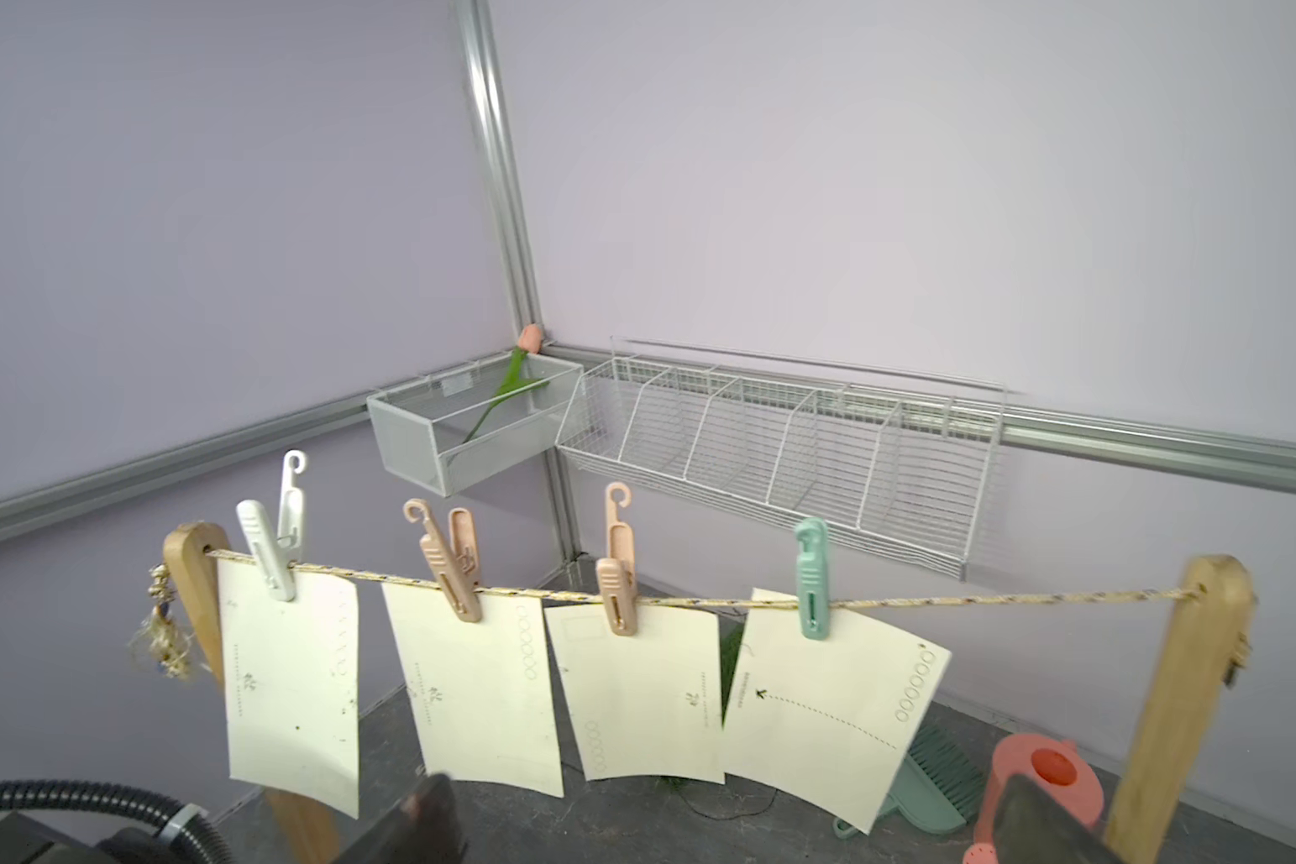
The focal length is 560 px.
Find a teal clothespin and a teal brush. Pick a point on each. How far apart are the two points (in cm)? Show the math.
Teal clothespin: pixel (813, 530), depth: about 25.5 cm
Teal brush: pixel (936, 792), depth: about 65.8 cm
Offset in the image plane: about 37.6 cm
Depth offset = 65.8 - 25.5 = 40.3 cm
Straight-line distance = sqrt(offset in the image plane^2 + depth offset^2) = sqrt(37.6^2 + 40.3^2) = 55.1 cm
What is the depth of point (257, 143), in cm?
63.6
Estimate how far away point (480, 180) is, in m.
0.87
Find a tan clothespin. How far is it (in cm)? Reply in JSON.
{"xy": [617, 568], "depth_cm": 26.4}
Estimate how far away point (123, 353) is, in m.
0.58
